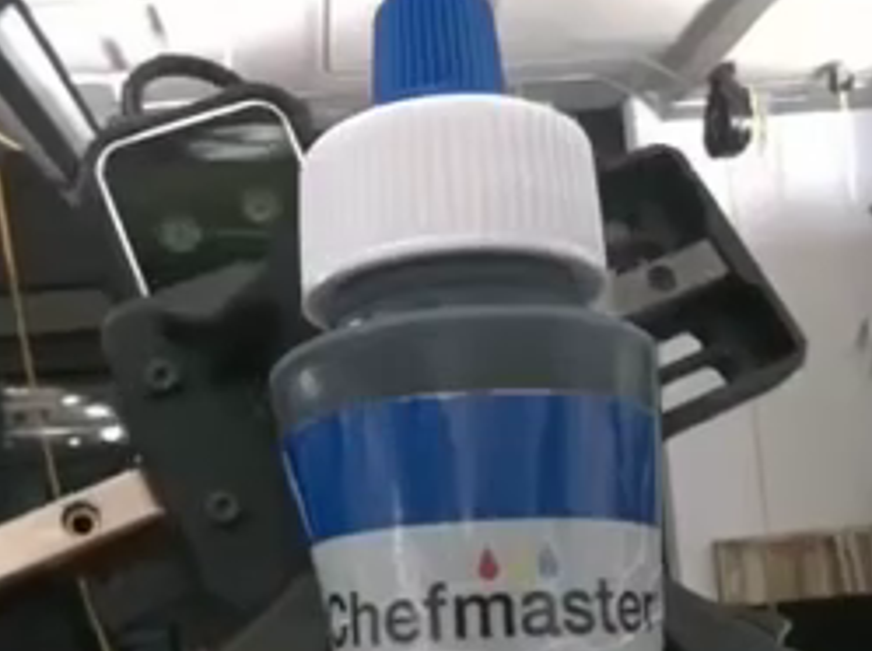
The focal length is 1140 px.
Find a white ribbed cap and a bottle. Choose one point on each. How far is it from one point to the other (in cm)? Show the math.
White ribbed cap: at (446, 176), depth ≈ 9.2 cm
Bottle: at (464, 397), depth ≈ 8.7 cm
Difference across the image ≈ 1.8 cm
Depth difference = 9.2 - 8.7 = 0.5 cm
Total distance = √(difference across the image² + depth difference²) = √(1.8² + 0.5²) = 1.9 cm
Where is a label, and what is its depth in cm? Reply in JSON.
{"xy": [478, 498], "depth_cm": 8.6}
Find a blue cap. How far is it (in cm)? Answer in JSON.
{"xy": [432, 19], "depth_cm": 10.0}
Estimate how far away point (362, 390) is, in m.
0.090
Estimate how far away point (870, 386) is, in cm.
495.0
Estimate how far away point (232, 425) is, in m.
0.188
